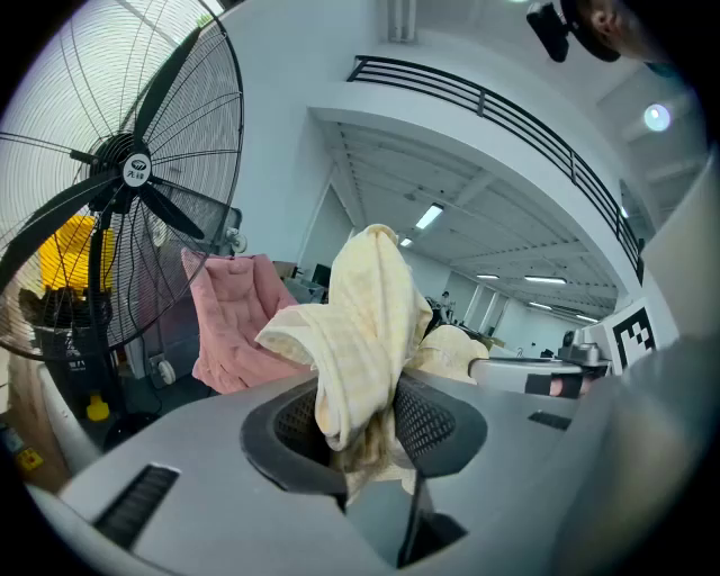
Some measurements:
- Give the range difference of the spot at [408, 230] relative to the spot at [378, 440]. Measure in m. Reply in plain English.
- Along the optical axis, the spot at [408, 230] is offset behind the spot at [378, 440] by 4.71 m.
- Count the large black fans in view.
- One fan
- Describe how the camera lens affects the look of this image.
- The wide fisheye lens bends straight lines into curves and leaves the corners dark.
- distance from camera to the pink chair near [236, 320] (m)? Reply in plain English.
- From where the picture was taken, the pink chair near [236, 320] is about 0.77 m away.
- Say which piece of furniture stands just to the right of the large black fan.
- A pink padded chair stands just to the right of the fan.
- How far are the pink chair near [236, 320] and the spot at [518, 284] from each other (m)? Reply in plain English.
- Measured point to point, the pink chair near [236, 320] and the spot at [518, 284] are 6.17 m apart.
